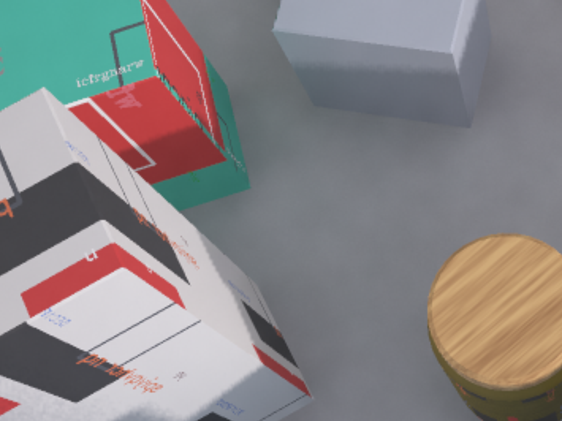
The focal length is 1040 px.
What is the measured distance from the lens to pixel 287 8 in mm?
472

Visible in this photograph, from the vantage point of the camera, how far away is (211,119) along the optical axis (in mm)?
496

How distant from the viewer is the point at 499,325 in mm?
366

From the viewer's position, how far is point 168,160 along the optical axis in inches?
19.29

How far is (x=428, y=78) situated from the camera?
1.551 ft

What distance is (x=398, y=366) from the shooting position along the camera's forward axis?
483 millimetres

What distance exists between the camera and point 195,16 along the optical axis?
58.1cm
